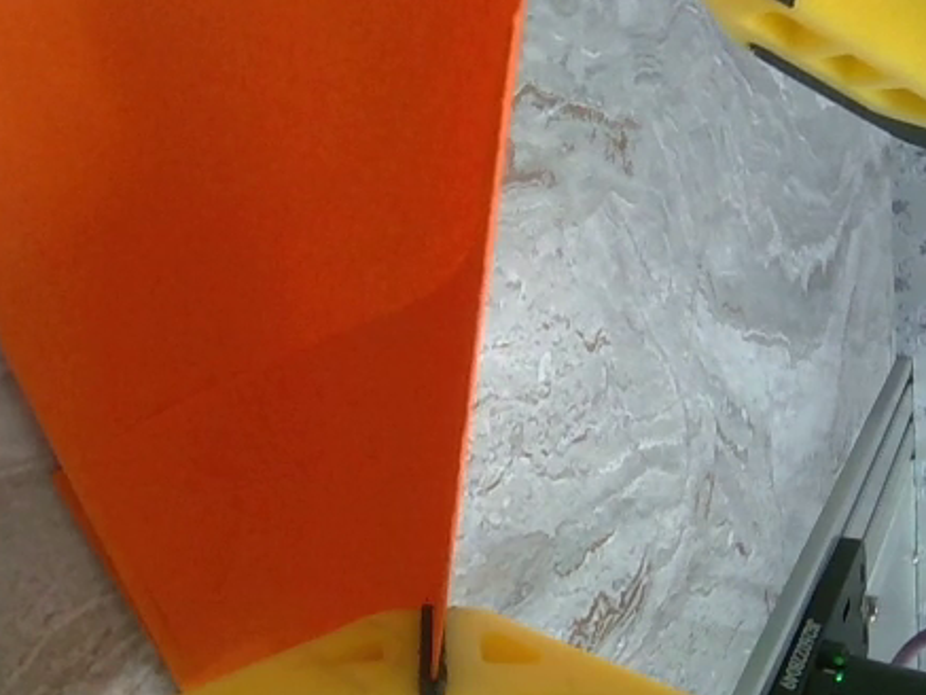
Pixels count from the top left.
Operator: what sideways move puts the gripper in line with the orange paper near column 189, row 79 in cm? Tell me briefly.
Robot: 2.5 cm left.
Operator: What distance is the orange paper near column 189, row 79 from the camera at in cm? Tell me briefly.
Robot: The depth is 8.6 cm.
